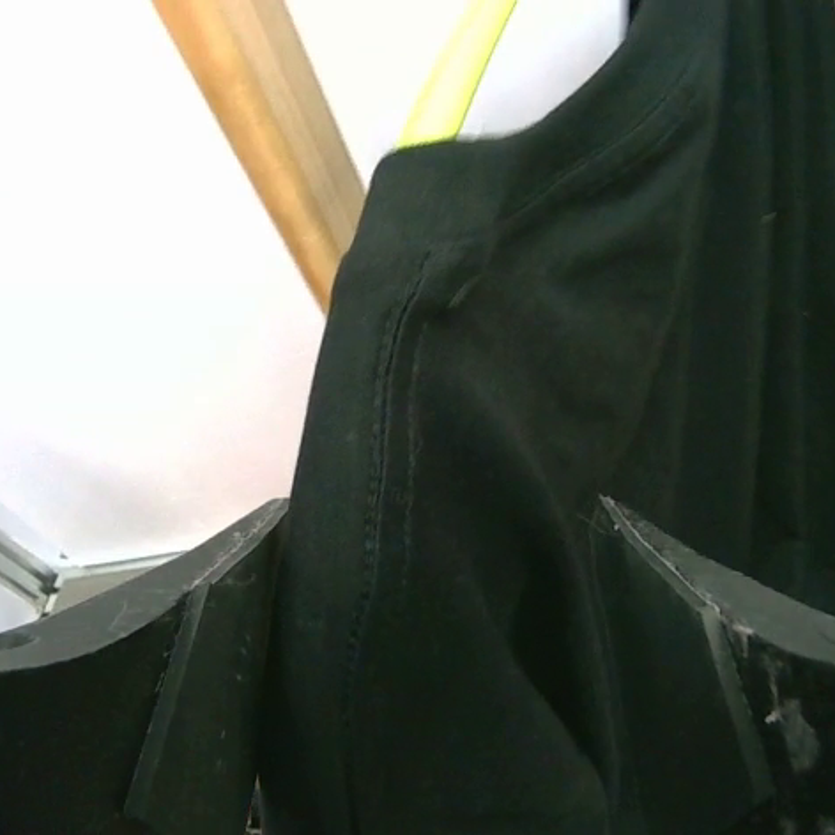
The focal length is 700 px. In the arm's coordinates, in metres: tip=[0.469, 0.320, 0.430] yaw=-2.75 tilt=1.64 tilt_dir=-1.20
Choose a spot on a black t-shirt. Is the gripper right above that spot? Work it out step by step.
Black t-shirt: at (724, 379)
Going straight down, the gripper lands at: (443, 515)
Gap right in the image ≈ 0.086 m
Gap up in the image ≈ 0.105 m
Image right, in the arm's axes = (cos(yaw), sin(yaw)) = (cos(-2.75), sin(-2.75)) = (-0.924, -0.382)
Image up, in the arm's axes = (-sin(yaw), cos(yaw)) = (0.382, -0.924)
Move = gap right × image right + gap up × image up = 0.086 × (-0.924, -0.382) + 0.105 × (0.382, -0.924) = (-0.039, -0.130) m
New position = tip + move = (0.469, 0.320) + (-0.039, -0.130) = (0.430, 0.190) m
Distance to move = √((-0.039)² + (-0.130)²) = 0.136 m
Lined up (within 0.02 m)? 0.136 ≥ 0.02, so no
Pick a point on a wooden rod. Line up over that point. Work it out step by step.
Wooden rod: at (241, 48)
Going straight down, the gripper lands at: (443, 515)
Gap right in the image ≈ -0.037 m
Gap up in the image ≈ 0.112 m
Image right, in the arm's axes = (cos(yaw), sin(yaw)) = (cos(-2.75), sin(-2.75)) = (-0.924, -0.382)
Image up, in the arm's axes = (-sin(yaw), cos(yaw)) = (0.382, -0.924)
Move = gap right × image right + gap up × image up = -0.037 × (-0.924, -0.382) + 0.112 × (0.382, -0.924) = (0.077, -0.089) m
New position = tip + move = (0.469, 0.320) + (0.077, -0.089) = (0.546, 0.231) m
Distance to move = √(0.077² + (-0.089)²) = 0.118 m
Already lined up (within 0.02 m)? 0.118 ≥ 0.02, so no
